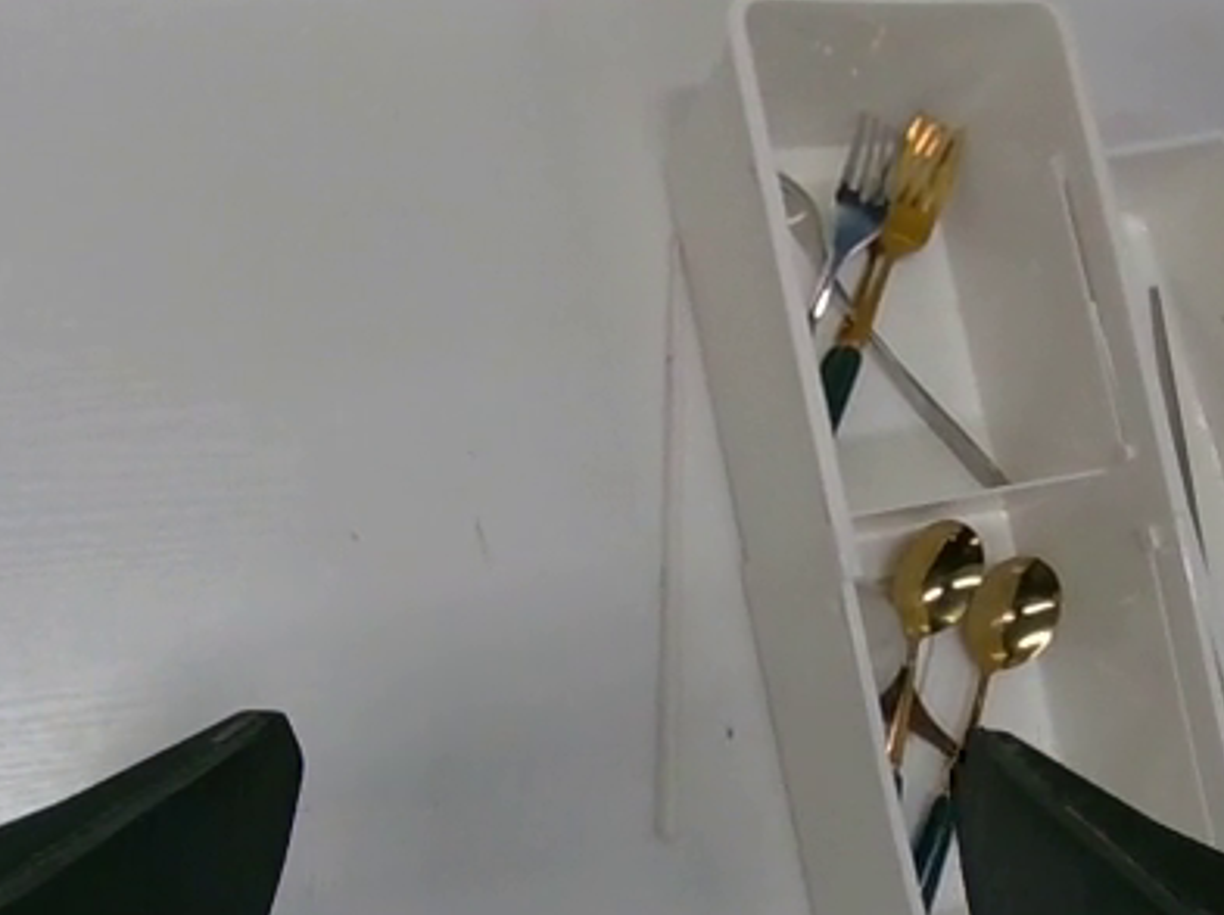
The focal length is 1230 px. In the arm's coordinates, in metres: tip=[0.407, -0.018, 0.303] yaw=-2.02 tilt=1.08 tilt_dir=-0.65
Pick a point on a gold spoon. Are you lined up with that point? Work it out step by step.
Gold spoon: at (939, 567)
Where the gripper would land, going straight down: (351, 788)
Gap right in the image ≈ 0.209 m
Gap up in the image ≈ 0.085 m
Image right, in the arm's axes = (cos(yaw), sin(yaw)) = (cos(-2.02), sin(-2.02)) = (-0.434, -0.901)
Image up, in the arm's axes = (-sin(yaw), cos(yaw)) = (0.901, -0.434)
Move = gap right × image right + gap up × image up = 0.209 × (-0.434, -0.901) + 0.085 × (0.901, -0.434) = (-0.014, -0.225) m
New position = tip + move = (0.407, -0.018) + (-0.014, -0.225) = (0.393, -0.243) m
Distance to move = √((-0.014)² + (-0.225)²) = 0.225 m
Lined up (within 0.02 m)? 0.225 ≥ 0.02, so no
